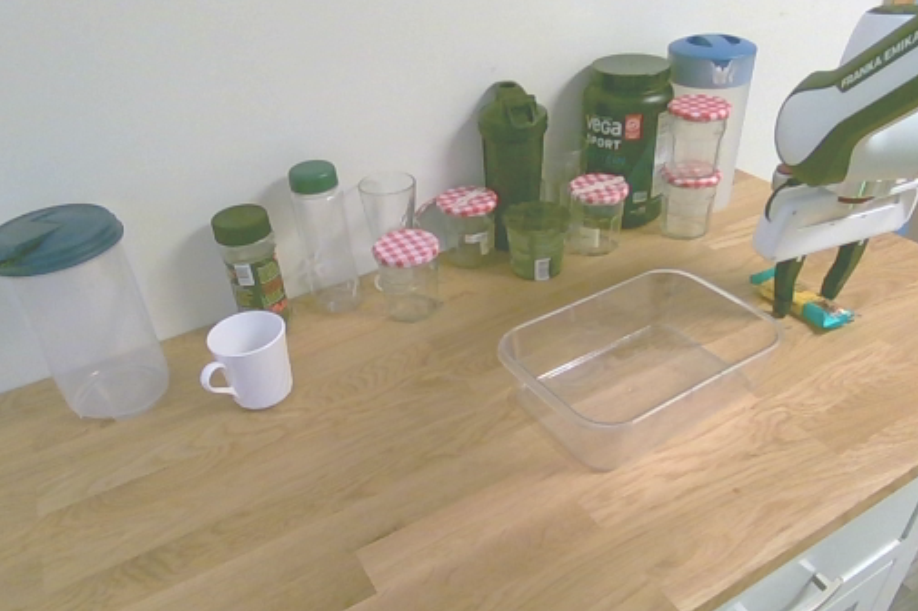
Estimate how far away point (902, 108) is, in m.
0.526
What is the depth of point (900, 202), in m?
0.800
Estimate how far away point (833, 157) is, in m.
0.603
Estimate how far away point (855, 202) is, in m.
0.757
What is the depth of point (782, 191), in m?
0.748
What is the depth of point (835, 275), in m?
0.870
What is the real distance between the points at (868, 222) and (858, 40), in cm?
21.4
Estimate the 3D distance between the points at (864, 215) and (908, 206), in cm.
6.1
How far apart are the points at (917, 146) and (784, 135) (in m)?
0.105
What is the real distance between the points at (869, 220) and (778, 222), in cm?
13.1
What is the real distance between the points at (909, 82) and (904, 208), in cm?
35.0
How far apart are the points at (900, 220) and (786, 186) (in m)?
0.185
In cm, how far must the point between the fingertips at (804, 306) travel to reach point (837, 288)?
4.2
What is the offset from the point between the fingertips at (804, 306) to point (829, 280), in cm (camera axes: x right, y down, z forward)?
3.0, -3.1, -0.4
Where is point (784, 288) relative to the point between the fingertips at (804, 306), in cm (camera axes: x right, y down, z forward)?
-4.6, -1.9, -4.6
